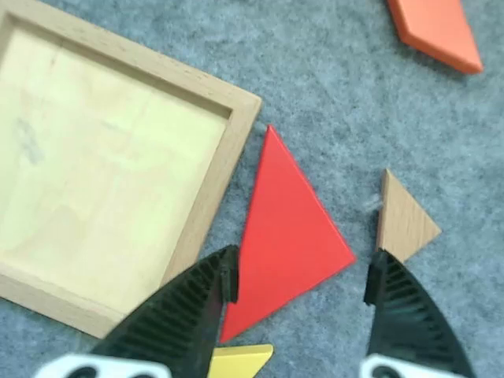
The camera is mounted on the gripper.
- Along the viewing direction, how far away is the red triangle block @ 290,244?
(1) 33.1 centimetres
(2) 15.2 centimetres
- (2) 15.2 centimetres
